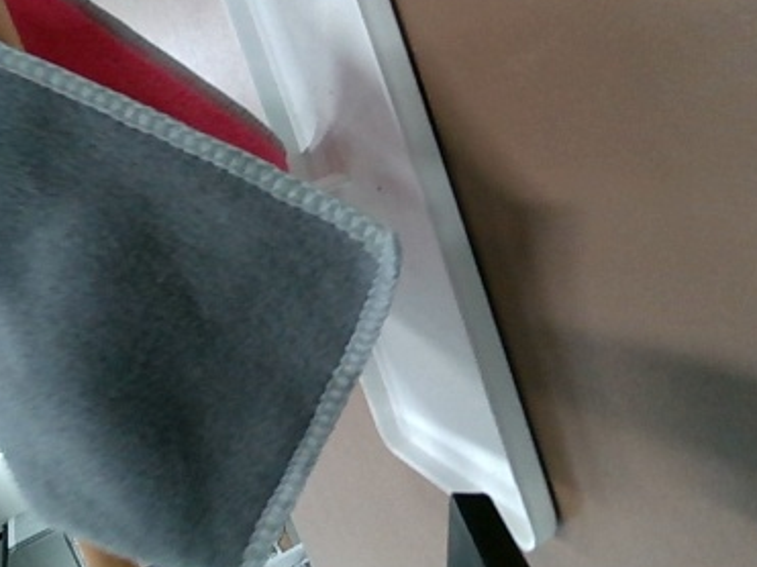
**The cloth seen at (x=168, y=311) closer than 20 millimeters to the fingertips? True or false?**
False

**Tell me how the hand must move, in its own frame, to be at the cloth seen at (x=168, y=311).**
Left by 14 millimeters, up by 35 millimeters and forward by 30 millimeters

